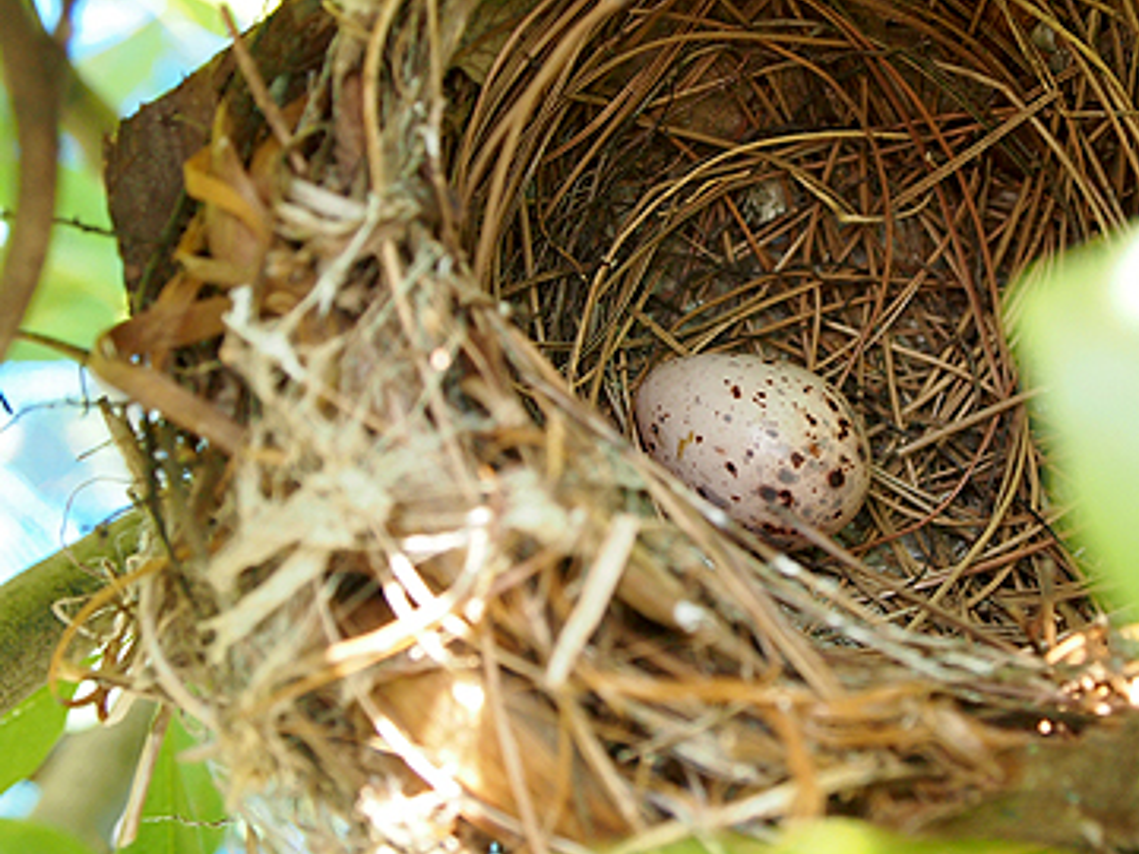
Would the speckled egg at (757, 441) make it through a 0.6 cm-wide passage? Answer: nope
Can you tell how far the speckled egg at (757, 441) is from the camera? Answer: roughly 169 mm
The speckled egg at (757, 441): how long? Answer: roughly 25 mm
